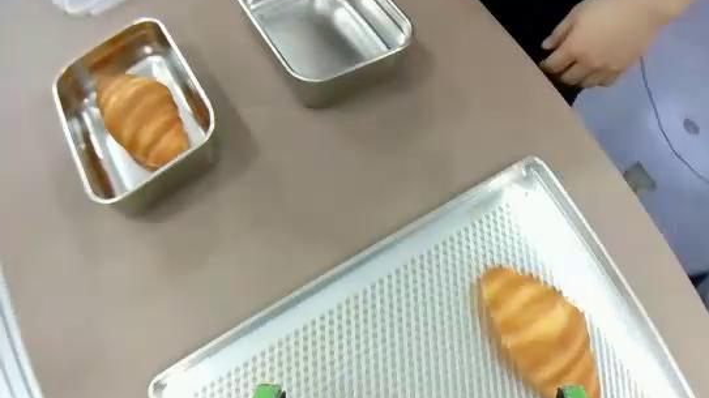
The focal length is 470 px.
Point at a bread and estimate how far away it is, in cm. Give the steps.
Location: (541, 329)
Edge pixels: (504, 351), (583, 321)
Size in pixels = √((583 − 504)² + (351 − 321)²) = 85 px
Physical size ≈ 6.9 cm
Distance from the camera = focal length × physical size ÷ size in pixels = 470 × 6.9 ÷ 85 = 38.2 cm
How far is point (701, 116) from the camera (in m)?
1.705
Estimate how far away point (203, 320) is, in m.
0.359
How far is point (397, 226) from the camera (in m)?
0.408
